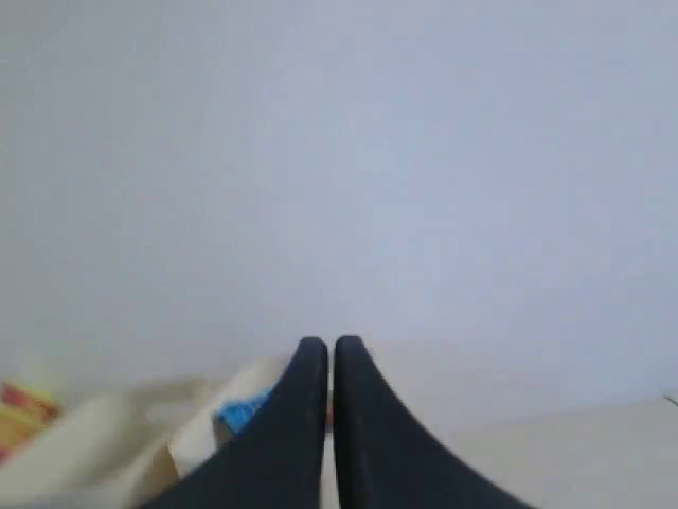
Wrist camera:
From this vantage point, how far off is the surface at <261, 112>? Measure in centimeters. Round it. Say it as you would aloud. sixty-three centimetres
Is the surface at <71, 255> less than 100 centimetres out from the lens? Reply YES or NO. YES
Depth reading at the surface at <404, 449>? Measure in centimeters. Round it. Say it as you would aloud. seven centimetres
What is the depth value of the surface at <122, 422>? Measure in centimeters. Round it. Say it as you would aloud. sixty-eight centimetres
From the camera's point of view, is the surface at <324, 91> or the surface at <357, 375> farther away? the surface at <324, 91>
